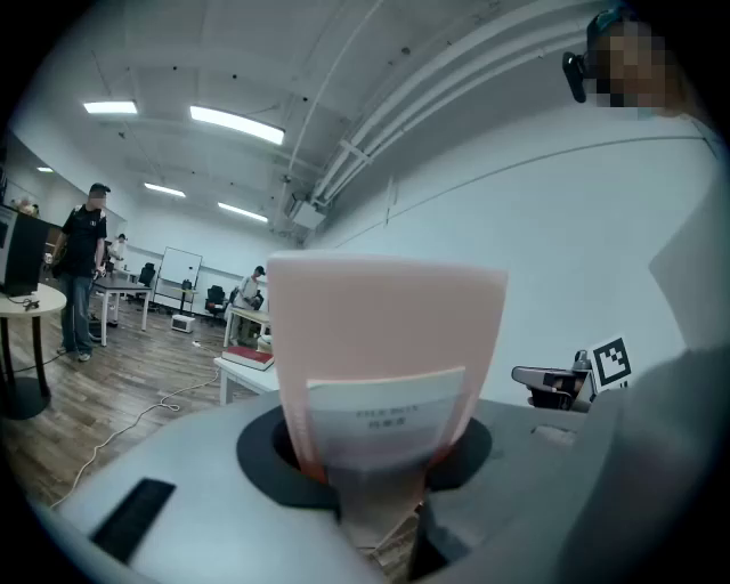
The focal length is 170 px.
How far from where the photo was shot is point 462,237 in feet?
3.13

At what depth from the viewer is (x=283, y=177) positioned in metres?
2.19

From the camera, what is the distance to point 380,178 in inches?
81.66

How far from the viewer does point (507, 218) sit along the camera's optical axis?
72.7 centimetres

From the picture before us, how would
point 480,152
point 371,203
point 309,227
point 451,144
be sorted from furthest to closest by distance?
point 309,227
point 371,203
point 451,144
point 480,152

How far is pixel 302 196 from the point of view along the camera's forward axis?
2962 millimetres

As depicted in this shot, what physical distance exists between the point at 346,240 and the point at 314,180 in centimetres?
155.7

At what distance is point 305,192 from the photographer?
10.233 feet

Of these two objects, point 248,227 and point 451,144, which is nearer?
point 451,144

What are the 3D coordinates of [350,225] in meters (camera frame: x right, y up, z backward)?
(-0.221, 1.035, -2.519)

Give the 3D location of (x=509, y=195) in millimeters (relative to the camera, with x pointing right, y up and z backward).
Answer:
(800, 543, -717)

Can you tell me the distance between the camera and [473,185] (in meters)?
0.92

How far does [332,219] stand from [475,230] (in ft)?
10.40

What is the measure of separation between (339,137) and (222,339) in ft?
14.49

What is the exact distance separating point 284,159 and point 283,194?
0.67m

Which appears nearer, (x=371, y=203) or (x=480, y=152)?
(x=480, y=152)

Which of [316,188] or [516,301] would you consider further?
[316,188]

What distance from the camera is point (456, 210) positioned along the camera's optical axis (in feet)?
3.33

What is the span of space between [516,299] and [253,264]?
19.606 ft

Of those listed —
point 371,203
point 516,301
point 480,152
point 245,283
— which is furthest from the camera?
point 245,283

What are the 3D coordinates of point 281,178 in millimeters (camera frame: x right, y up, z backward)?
(-1293, 1766, -2214)

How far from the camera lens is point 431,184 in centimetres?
130.9

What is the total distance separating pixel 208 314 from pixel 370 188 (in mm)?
5439
